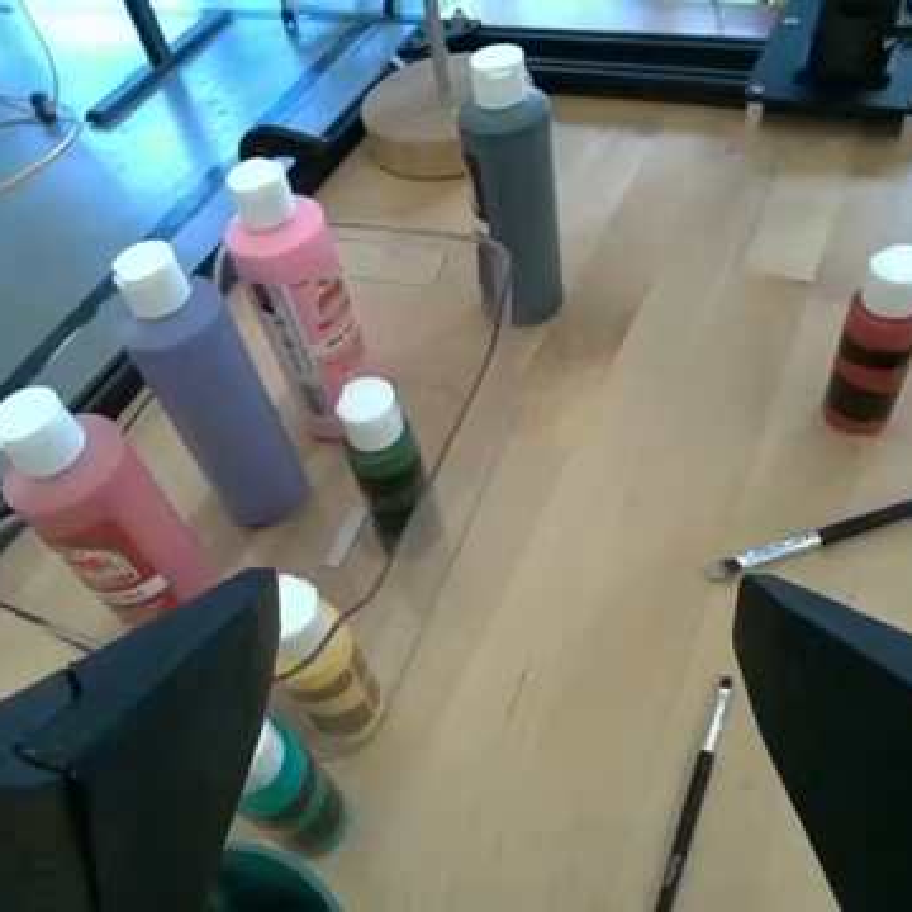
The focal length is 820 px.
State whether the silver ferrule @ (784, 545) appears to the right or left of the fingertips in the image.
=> right
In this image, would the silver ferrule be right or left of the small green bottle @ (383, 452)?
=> right
